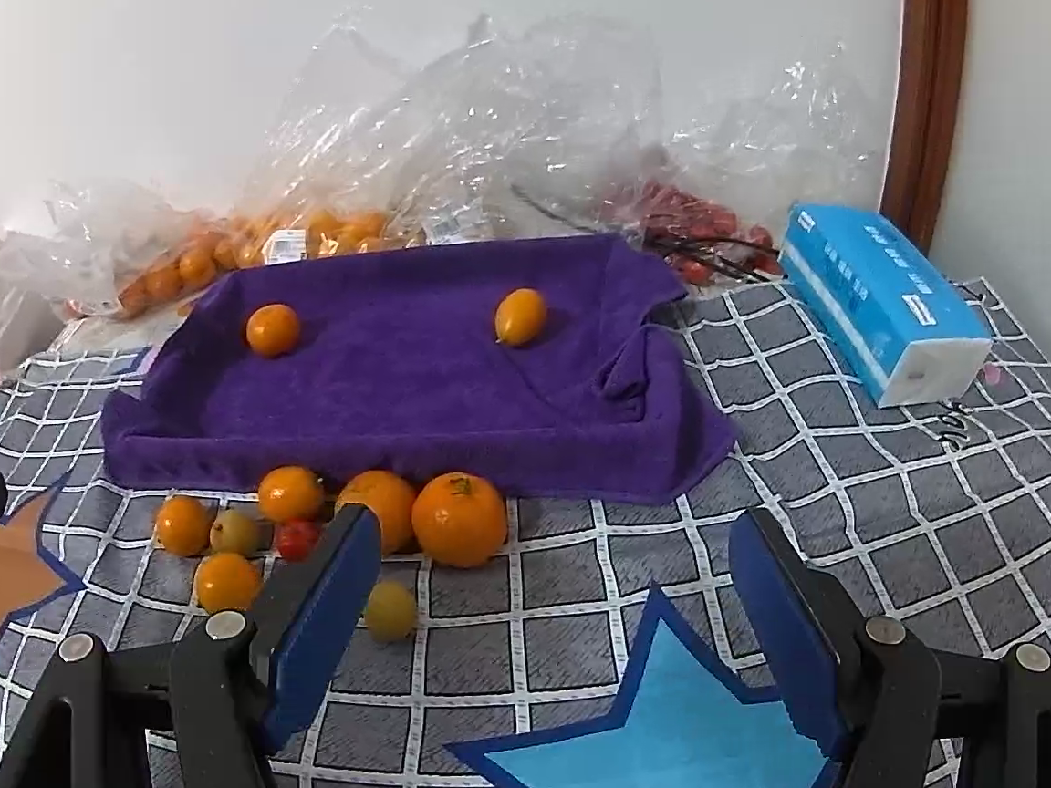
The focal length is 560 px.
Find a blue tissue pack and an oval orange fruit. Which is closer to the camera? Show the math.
Blue tissue pack: pixel (883, 304), depth: about 29.0 cm
Oval orange fruit: pixel (520, 315), depth: about 36.0 cm
Compare the depths: 29.0 < 36.0
Closer: blue tissue pack
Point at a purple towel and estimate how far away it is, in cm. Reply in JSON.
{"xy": [409, 404], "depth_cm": 33.4}
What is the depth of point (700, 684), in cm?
19.6
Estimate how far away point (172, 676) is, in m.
0.056
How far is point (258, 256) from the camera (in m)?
0.483
